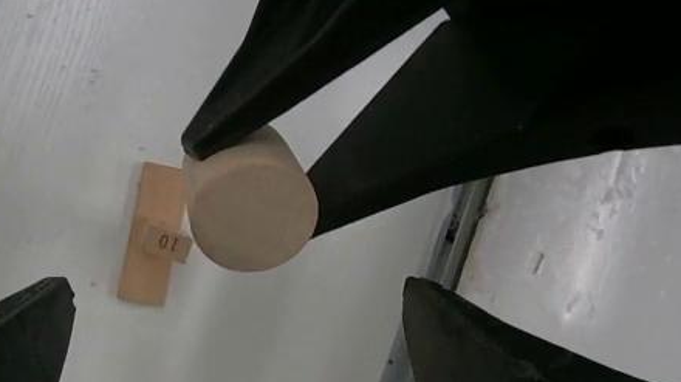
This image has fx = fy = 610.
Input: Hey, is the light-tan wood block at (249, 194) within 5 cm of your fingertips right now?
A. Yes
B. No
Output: A.
